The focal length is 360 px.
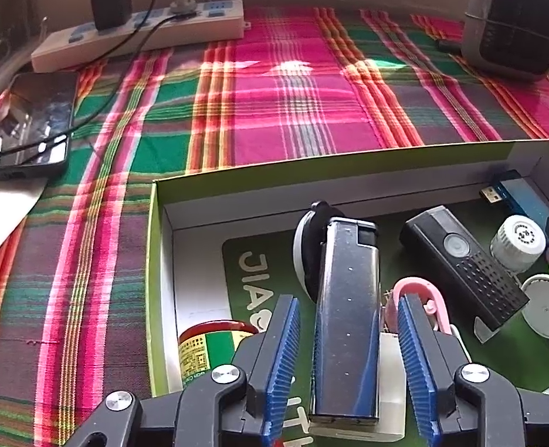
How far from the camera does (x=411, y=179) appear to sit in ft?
0.59

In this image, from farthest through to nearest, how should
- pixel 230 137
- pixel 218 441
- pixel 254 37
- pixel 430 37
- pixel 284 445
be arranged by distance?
pixel 430 37
pixel 254 37
pixel 230 137
pixel 284 445
pixel 218 441

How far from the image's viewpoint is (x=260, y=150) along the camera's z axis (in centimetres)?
22.2

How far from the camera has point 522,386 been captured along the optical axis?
0.392 ft

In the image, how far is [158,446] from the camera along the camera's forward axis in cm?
7.1

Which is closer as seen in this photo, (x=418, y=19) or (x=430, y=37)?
(x=430, y=37)

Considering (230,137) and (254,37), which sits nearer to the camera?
(230,137)

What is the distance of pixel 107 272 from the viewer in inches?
6.62

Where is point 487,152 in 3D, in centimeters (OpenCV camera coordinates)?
(12.1, -4.1, 17.9)

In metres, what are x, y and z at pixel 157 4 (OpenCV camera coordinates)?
(-0.181, -0.301, 0.427)

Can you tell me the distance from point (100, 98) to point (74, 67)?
9.7 centimetres

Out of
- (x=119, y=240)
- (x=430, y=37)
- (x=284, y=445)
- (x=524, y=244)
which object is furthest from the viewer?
(x=430, y=37)

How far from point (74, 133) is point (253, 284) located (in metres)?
0.19

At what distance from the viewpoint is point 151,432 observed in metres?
0.07

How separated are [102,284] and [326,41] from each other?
12.31 inches

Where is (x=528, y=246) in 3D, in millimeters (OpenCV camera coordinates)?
(123, 13, 146)

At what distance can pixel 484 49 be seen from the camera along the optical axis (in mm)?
292

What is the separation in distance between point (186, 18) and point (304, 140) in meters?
0.22

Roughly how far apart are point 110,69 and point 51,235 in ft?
0.68

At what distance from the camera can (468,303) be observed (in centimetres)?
13.0

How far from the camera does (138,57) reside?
1.067 ft

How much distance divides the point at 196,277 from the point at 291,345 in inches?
2.97
